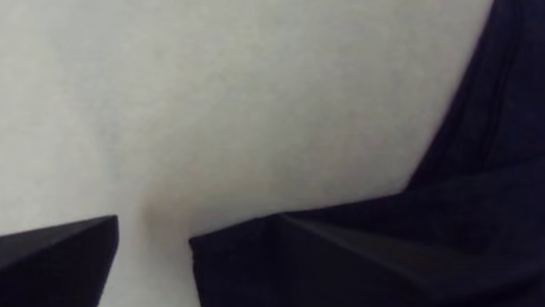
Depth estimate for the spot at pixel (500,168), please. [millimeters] 121 mm
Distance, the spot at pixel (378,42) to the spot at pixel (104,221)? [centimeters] 11.1 cm
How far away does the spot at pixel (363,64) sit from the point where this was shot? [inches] 4.9 in
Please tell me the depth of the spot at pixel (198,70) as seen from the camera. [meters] 0.125 m
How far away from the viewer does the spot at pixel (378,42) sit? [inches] 5.0 in
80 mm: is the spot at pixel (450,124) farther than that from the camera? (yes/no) Yes
